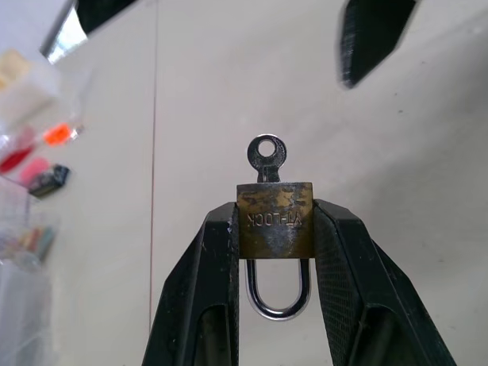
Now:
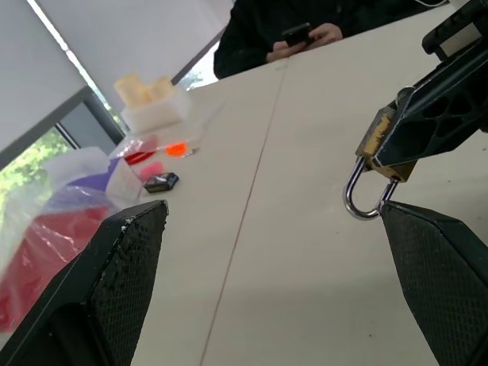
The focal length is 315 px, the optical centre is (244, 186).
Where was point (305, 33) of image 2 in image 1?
out of view
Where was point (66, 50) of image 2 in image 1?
out of view
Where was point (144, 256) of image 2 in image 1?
on the gripper
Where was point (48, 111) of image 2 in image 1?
out of view
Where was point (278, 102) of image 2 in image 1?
[157, 44]
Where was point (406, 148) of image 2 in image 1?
moved
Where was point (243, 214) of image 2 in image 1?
[151, 188]
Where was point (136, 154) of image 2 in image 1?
[11, 156]
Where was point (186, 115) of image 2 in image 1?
[58, 91]
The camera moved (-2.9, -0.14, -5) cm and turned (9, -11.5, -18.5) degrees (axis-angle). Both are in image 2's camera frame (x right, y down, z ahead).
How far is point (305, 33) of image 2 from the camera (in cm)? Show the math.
In image 1: out of view, so can't triangulate
Depth: about 81.4 cm
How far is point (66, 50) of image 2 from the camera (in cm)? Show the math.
In image 1: out of view, so can't triangulate
Depth: about 83.9 cm
